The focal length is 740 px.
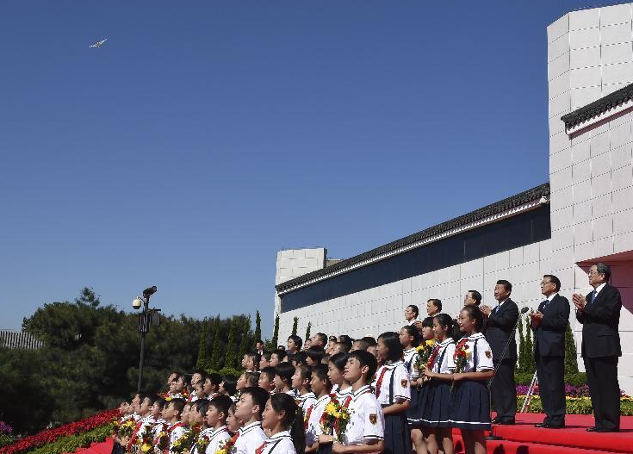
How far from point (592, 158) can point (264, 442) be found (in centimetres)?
1398

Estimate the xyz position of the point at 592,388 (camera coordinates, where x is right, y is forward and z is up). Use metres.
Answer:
(3.02, 8.03, -1.77)

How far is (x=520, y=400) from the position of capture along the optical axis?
1469 centimetres

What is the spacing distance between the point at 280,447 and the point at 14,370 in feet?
92.0

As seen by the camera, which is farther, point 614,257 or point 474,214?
point 474,214

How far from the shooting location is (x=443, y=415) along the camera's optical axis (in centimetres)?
735

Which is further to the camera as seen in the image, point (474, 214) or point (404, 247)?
point (404, 247)

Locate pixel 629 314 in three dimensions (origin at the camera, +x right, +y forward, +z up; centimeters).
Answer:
(695, 1627, -193)

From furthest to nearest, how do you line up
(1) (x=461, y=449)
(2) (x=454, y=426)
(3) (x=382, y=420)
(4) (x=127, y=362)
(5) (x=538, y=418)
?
(4) (x=127, y=362), (5) (x=538, y=418), (1) (x=461, y=449), (2) (x=454, y=426), (3) (x=382, y=420)

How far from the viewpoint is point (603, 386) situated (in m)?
7.85

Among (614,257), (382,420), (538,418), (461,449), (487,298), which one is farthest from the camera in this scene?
(487,298)

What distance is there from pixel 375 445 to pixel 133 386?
31.4 meters

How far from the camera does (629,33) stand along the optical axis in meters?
18.2

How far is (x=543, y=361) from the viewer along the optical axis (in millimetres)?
8779

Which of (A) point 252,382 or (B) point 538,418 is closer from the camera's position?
(A) point 252,382

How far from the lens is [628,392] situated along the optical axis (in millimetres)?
16077

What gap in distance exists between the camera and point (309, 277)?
33.6 meters

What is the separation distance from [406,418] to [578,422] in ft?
14.7

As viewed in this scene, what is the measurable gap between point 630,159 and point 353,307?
49.5 ft

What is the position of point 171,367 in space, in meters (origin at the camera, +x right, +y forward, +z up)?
(-7.21, 36.54, -7.00)

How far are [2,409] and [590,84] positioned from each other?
25230 millimetres

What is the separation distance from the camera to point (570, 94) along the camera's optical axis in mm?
18261

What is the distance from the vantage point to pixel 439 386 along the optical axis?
24.7 ft
